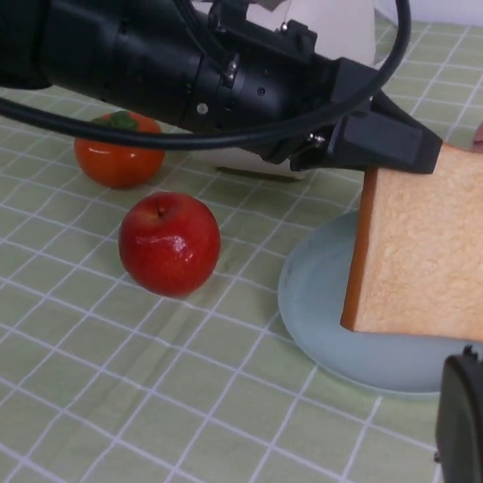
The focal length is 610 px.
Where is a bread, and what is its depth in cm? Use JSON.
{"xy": [448, 222], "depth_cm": 33.8}
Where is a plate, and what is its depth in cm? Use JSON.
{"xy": [392, 363], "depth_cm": 41.3}
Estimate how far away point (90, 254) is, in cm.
55.4
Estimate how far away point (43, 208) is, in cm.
61.9
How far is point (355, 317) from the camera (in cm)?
34.7
